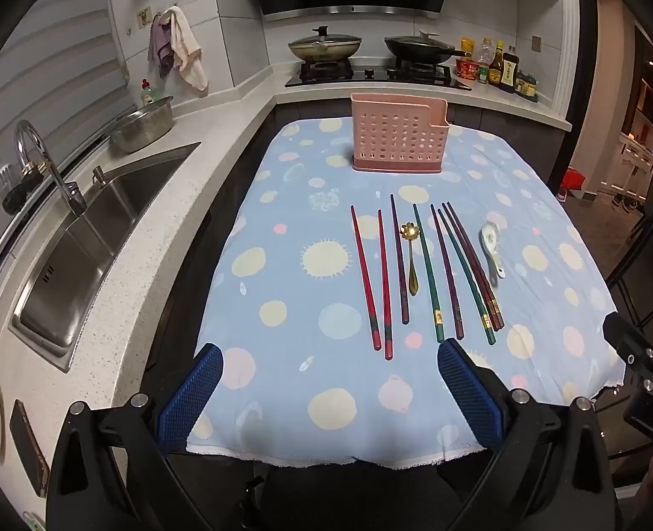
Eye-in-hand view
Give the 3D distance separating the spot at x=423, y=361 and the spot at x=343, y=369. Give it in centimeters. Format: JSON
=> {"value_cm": 8.6}
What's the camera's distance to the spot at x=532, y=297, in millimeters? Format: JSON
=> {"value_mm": 285}
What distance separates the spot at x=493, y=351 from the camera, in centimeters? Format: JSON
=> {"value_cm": 25.0}
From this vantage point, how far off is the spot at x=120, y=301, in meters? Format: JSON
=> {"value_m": 0.257}
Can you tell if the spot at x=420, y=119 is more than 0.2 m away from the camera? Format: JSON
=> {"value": true}
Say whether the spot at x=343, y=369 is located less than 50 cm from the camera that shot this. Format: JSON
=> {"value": true}
